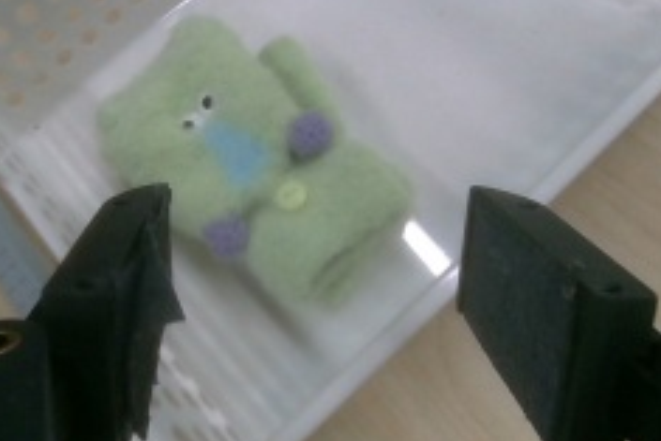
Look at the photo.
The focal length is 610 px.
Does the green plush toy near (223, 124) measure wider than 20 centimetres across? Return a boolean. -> false
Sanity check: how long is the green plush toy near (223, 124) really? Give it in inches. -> 4 inches
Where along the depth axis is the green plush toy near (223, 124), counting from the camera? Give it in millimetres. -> 223 millimetres
